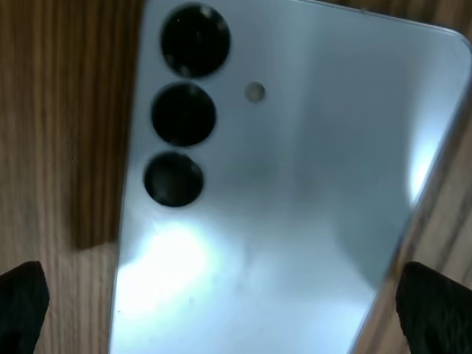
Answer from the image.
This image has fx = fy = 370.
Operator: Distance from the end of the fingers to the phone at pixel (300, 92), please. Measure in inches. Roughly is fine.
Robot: 2 in.
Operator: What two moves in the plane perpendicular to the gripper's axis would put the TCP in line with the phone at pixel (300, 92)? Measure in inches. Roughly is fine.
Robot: Right 1 in; up 2 in.
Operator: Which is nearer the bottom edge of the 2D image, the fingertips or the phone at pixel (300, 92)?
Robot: The fingertips.
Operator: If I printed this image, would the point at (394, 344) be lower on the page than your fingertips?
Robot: Yes.
